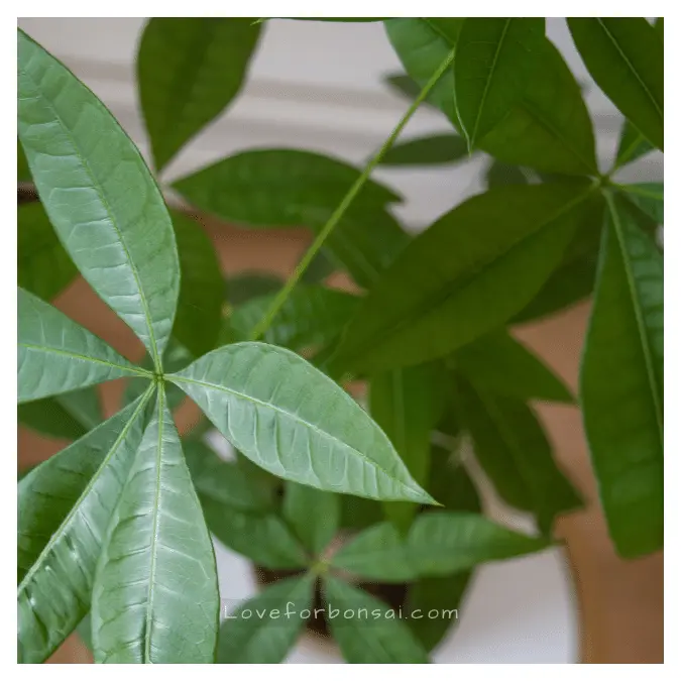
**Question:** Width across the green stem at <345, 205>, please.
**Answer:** 0.3 centimetres

